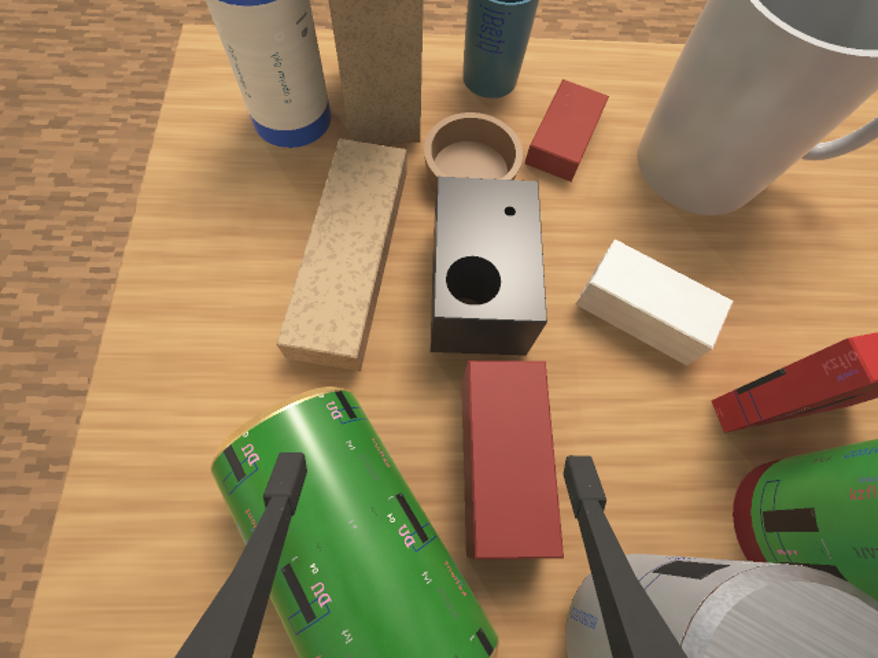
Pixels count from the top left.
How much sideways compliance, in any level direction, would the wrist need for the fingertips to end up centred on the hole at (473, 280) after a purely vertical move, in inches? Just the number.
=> 3.7
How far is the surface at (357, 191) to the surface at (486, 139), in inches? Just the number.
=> 3.8
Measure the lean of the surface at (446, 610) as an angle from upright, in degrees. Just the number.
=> 49
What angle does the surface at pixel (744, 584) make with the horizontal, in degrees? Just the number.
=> 45
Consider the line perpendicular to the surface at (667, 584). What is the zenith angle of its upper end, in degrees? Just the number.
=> 90
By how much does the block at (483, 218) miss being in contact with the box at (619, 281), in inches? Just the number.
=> 1.1
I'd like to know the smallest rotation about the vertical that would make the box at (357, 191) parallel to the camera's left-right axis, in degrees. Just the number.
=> 81
